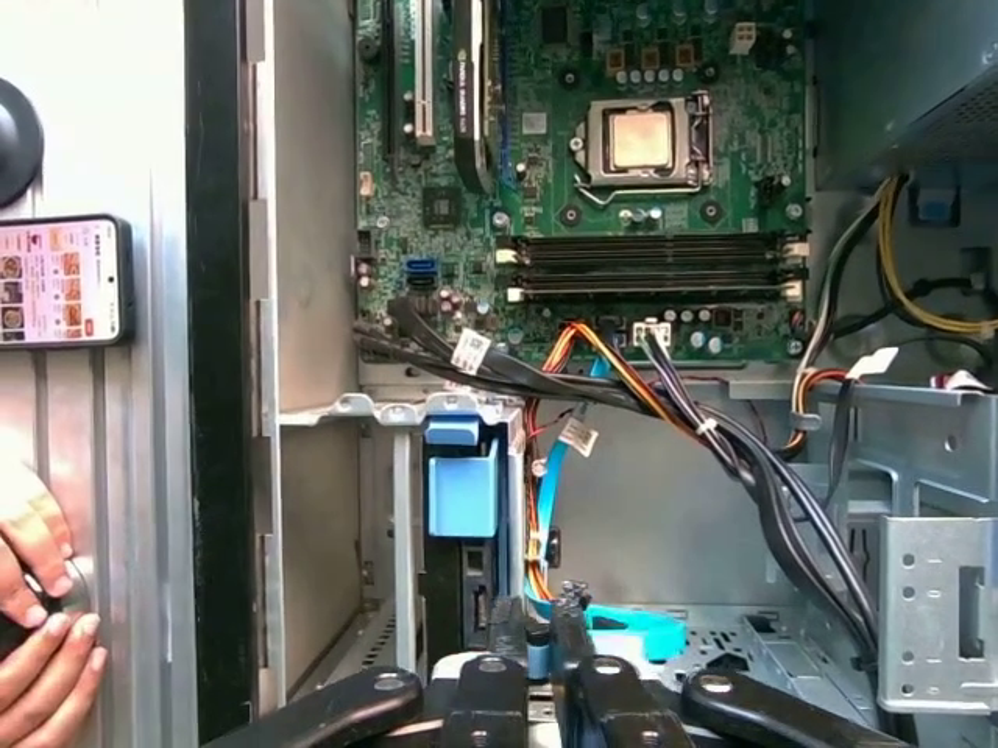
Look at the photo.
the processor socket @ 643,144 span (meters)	0.07
